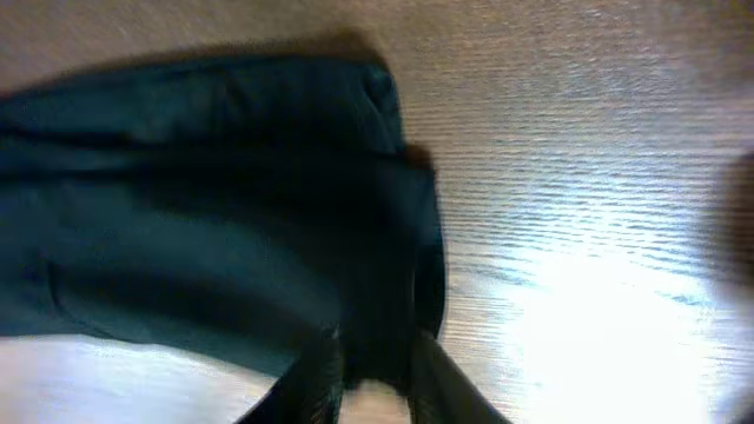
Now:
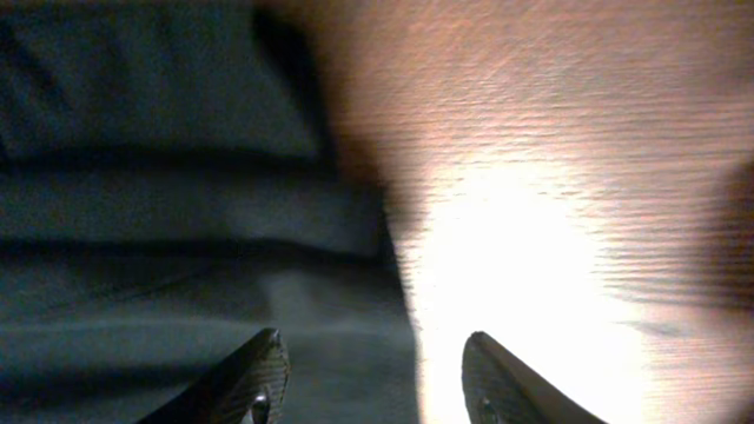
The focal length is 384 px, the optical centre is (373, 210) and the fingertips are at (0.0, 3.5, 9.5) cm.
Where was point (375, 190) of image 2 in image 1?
[431, 171]
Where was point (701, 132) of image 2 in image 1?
[710, 122]
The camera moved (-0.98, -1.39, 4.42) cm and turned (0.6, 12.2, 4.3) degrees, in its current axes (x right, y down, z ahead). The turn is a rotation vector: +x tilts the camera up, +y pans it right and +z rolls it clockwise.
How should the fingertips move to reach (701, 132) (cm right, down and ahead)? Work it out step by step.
Match in image 1: (710, 122)
Lens distortion: small
Corrected for the turn = (710, 122) rotated by (-0.6, -12.2, -4.3) degrees = (580, 119)
Parallax in x = 580 - 701 = -121 px
Pixels from centre = 580 - 373 = 207 px
Depth = (focal length · move right - pixels from centre · move ahead) / parallax = (384 · (-0.98) - 207 · 4.42) / (-121) = (-376.32 - 914.94) / (-121) = -1291.26 / (-121) = 10.7 cm
Right of the camera ≈ 9.3 cm
Down from the camera ≈ -2.2 cm
Offset = (right, down, depth) - fingertips = (9.3, -2.2, 10.7) - (0.0, 3.5, 9.5) = (9.3, -5.7, 1.2) cm
Would closing now pinch that exact spot? no
